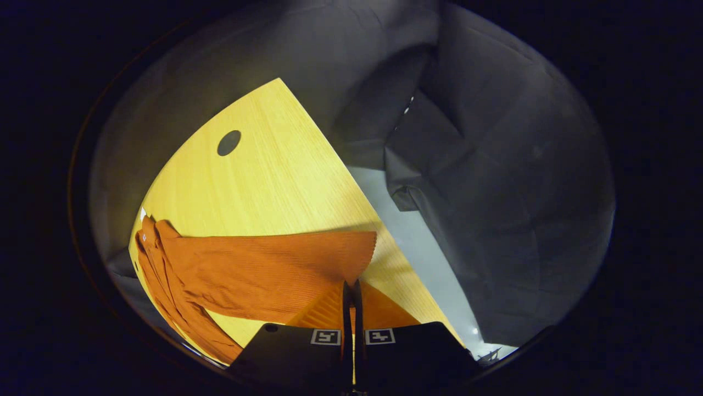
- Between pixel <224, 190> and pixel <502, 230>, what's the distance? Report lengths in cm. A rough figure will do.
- approximately 74 cm
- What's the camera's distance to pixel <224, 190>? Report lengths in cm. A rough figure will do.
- approximately 20 cm
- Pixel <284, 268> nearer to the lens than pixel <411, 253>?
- yes
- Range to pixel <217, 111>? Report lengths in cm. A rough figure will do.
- approximately 25 cm
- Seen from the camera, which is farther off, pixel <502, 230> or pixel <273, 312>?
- pixel <502, 230>
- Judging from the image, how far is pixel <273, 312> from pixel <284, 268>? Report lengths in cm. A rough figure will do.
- approximately 7 cm
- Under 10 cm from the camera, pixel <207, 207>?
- no
